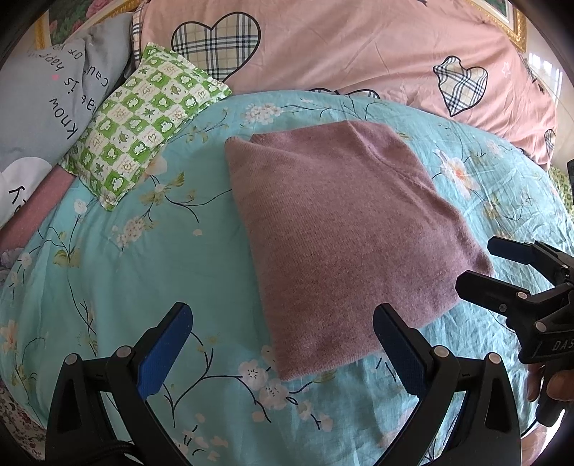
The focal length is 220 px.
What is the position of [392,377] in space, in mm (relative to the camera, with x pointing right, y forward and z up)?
(98, 153, -122)

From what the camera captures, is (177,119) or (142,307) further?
(177,119)

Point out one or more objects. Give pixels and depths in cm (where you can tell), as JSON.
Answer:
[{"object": "grey printed pillow", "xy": [47, 97]}, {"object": "turquoise floral bedsheet", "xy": [144, 258], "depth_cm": 23.3}, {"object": "green checked small pillow", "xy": [144, 118], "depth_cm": 31.4}, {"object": "mauve knit garment", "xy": [344, 233], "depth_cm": 17.0}]

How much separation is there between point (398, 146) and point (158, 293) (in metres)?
0.352

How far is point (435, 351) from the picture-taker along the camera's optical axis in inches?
2.41

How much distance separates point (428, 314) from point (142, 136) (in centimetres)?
49.0

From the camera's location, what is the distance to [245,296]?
207mm

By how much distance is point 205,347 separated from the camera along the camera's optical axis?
0.177 m

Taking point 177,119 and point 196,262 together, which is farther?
point 177,119

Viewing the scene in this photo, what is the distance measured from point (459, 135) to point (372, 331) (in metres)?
0.505

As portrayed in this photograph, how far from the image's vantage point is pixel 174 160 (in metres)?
0.332

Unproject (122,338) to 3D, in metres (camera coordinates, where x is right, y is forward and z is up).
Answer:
(-0.169, 0.171, -0.103)

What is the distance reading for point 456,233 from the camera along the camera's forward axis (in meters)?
0.175

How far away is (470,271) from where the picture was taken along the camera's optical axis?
9.8 cm

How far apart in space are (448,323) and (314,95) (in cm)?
46.3

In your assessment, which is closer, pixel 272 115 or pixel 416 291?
pixel 416 291

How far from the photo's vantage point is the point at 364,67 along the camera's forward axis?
33.8 centimetres

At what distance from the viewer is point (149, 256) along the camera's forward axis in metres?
0.235
